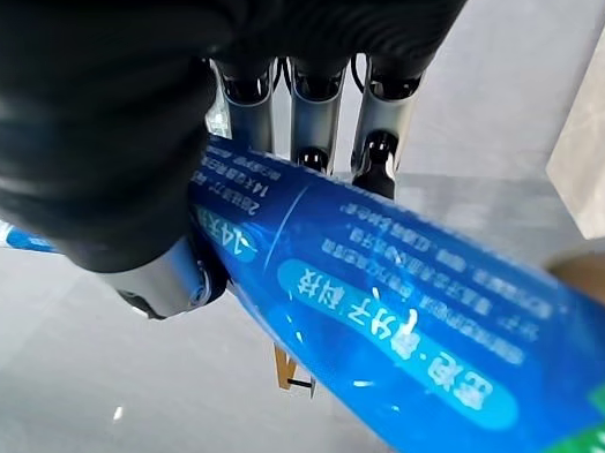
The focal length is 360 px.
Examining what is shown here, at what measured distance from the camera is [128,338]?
815mm

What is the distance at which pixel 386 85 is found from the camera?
12.1cm

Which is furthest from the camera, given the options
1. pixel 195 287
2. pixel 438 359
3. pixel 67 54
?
pixel 195 287

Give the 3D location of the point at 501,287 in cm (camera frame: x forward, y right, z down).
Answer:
(7.3, 3.9, 1.2)

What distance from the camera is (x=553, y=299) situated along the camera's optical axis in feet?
0.23

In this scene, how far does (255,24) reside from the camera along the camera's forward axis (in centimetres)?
7.5

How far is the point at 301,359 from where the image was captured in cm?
8.2

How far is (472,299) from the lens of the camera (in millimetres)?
71

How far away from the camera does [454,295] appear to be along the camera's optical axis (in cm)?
7.2

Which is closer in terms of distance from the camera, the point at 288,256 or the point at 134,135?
the point at 134,135

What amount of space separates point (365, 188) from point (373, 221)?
1.97 inches

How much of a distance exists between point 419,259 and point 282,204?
0.118 feet

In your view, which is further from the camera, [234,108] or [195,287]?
[234,108]

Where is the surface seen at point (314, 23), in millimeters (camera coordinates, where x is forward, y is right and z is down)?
(78, 2, -42)

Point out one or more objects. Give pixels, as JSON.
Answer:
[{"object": "tube", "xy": [415, 314]}]

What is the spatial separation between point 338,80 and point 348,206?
0.06 meters

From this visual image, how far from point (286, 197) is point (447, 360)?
5.2 cm

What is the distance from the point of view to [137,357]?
87.1cm
